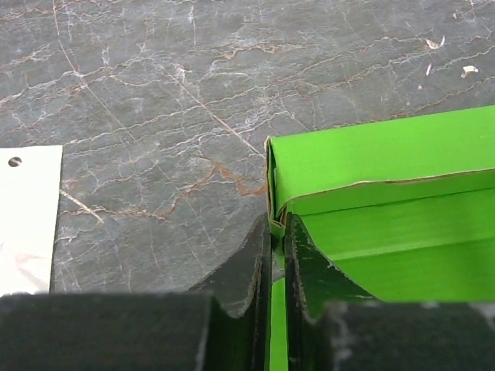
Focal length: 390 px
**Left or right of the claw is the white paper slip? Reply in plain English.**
left

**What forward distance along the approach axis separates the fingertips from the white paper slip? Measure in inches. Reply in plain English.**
Still 1.3 in.

